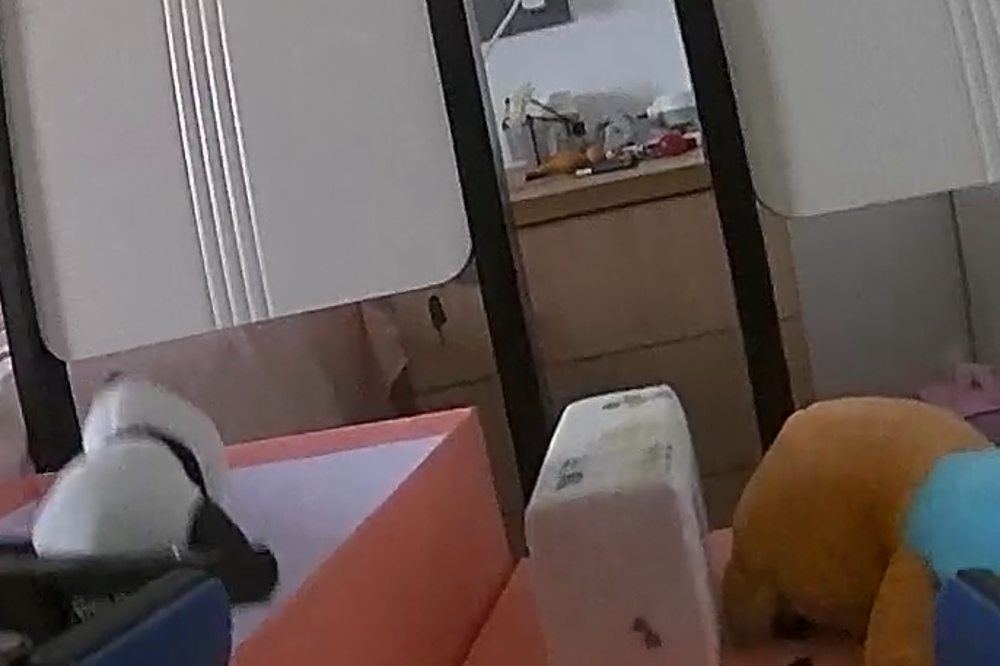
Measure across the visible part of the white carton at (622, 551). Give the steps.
True span ≈ 6.0 cm
Endpoints: (527, 564), (704, 540)
Span in the image = sqrt((704 - 527)^2 + (564 - 540)^2) = 179 px
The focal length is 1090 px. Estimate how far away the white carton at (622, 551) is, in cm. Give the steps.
Distance from the camera = focal length * true span / span in the image = 1090 * 6.0 / 179 = 36.5 cm
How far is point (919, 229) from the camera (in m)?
1.429
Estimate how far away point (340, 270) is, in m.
0.600
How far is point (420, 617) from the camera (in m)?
0.406
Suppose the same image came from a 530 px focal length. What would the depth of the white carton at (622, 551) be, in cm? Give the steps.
Distance from the camera = focal length * true span / span in the image = 530 * 6.0 / 179 = 17.8 cm
